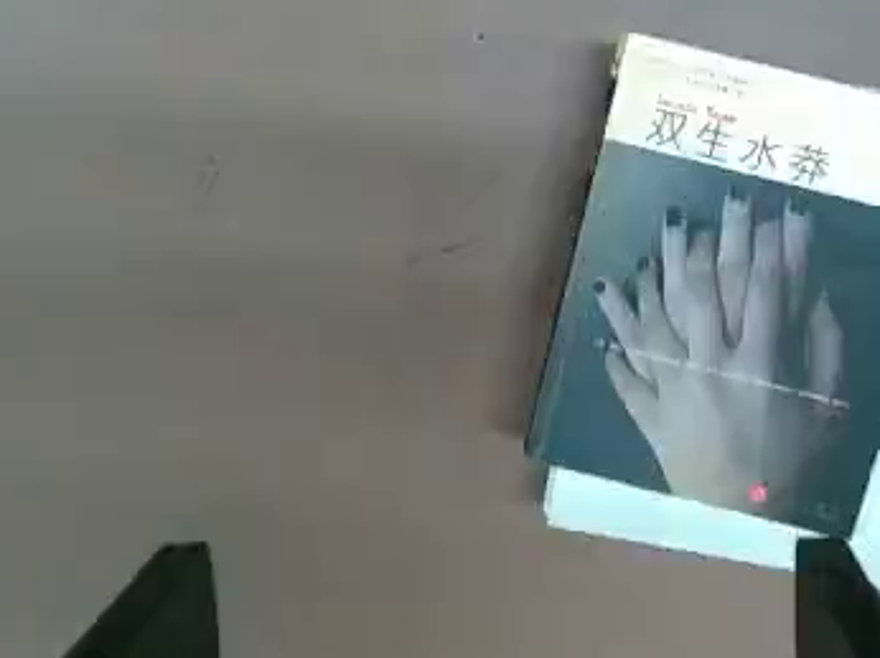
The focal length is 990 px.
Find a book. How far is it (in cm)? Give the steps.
Pixel: (743, 354)
Edges: (699, 552), (800, 75)
Span in the image = sqrt((800 - 699)**2 + (552 - 75)**2) = 488 px
Actual span ~ 24.2 cm
Distance from the camera = focal length * actual span / span in the image = 990 * 24.2 / 488 = 49.1 cm
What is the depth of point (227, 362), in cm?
52.6
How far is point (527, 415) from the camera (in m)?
0.528
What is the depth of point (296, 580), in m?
0.537
